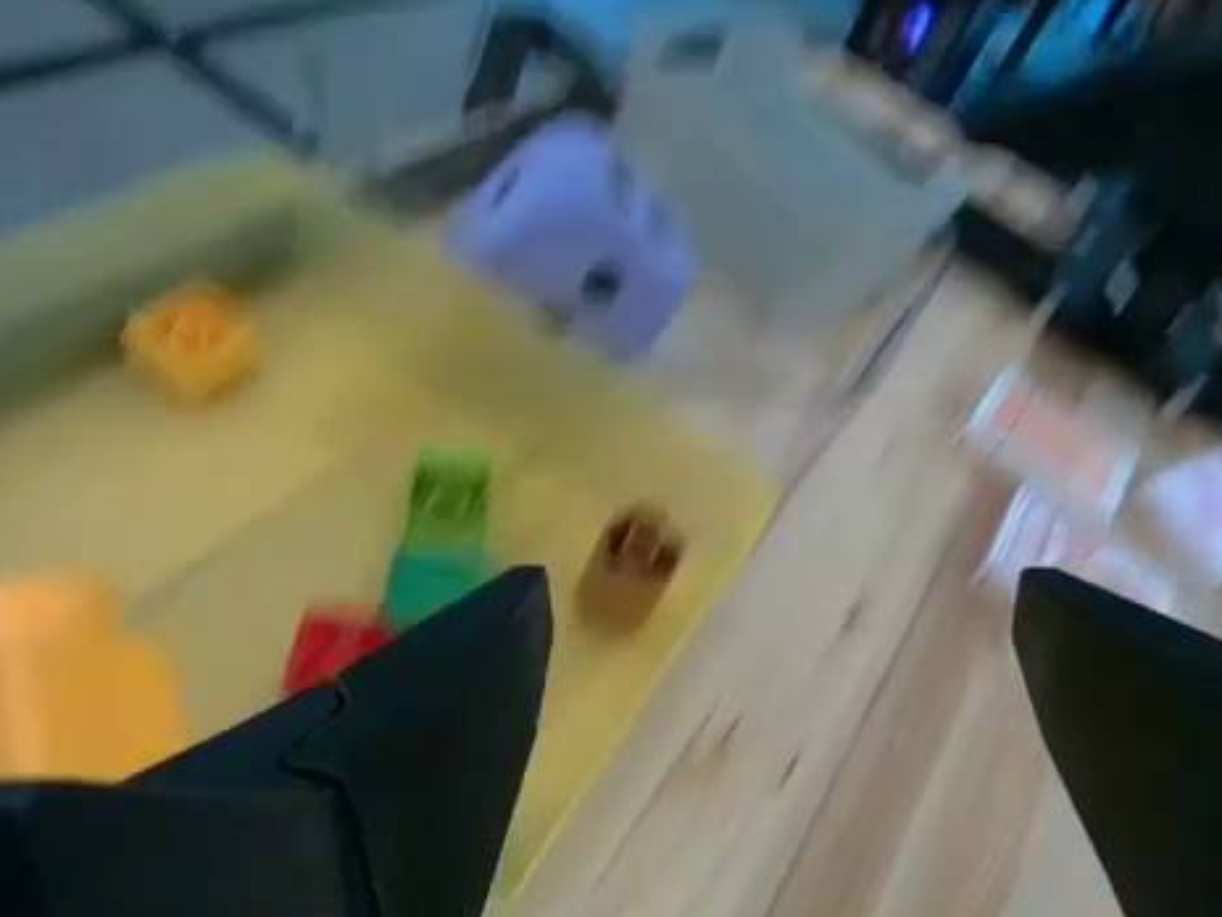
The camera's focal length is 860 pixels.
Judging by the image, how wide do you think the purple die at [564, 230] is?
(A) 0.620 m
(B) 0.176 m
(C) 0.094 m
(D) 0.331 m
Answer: (C) 0.094 m
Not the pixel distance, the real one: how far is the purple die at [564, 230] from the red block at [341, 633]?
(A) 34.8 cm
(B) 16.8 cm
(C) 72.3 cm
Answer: (B) 16.8 cm
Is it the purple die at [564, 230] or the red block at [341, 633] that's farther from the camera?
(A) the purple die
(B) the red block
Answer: (A) the purple die
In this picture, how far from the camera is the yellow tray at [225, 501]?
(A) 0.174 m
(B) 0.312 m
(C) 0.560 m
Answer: (B) 0.312 m
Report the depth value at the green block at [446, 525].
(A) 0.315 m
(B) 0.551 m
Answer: (A) 0.315 m
